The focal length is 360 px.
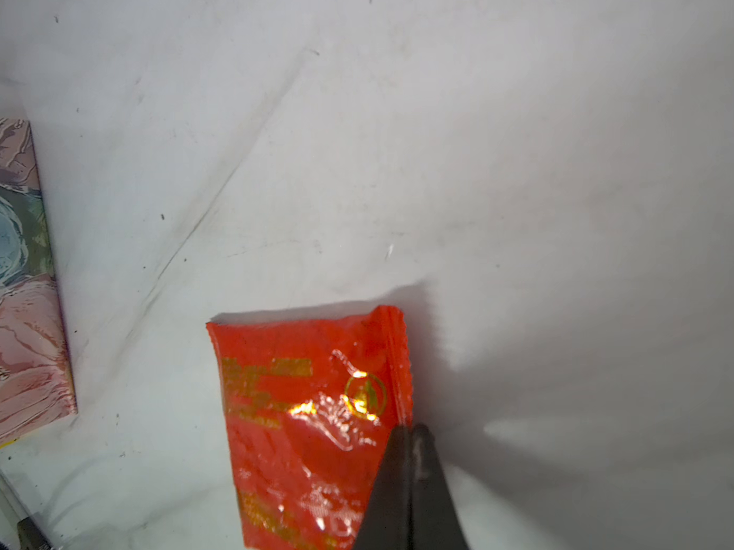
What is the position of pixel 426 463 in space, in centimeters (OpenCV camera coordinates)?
(1.3, 3.8, 7.9)

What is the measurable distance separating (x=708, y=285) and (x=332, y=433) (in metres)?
0.103

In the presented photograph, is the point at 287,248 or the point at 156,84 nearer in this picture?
the point at 287,248

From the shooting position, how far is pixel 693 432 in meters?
0.067

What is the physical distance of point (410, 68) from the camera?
0.087 metres

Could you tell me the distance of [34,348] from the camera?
283 mm

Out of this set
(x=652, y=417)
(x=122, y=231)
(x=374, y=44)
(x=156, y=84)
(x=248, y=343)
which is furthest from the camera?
(x=122, y=231)

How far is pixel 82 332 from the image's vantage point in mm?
290

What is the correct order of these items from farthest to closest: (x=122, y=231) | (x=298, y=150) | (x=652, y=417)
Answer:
(x=122, y=231) → (x=298, y=150) → (x=652, y=417)

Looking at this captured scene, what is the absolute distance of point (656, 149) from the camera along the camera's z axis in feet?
0.198

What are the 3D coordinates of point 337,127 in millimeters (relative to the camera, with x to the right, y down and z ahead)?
(-8, -42, 105)

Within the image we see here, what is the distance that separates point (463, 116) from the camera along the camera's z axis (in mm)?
81

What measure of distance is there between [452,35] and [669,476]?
103mm

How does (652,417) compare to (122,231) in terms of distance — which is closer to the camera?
(652,417)

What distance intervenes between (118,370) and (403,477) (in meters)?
0.245

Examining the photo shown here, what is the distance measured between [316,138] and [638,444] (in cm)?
11.2

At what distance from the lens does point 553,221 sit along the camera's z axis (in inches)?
2.90

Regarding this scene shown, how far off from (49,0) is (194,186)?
186mm

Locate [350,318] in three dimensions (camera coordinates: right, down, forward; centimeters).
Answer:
(-0.4, 1.2, 10.9)

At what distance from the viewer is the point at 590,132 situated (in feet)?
0.217

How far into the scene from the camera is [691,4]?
5.3 centimetres

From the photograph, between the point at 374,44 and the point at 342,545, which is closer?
the point at 374,44

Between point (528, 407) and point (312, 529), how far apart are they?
0.284 ft
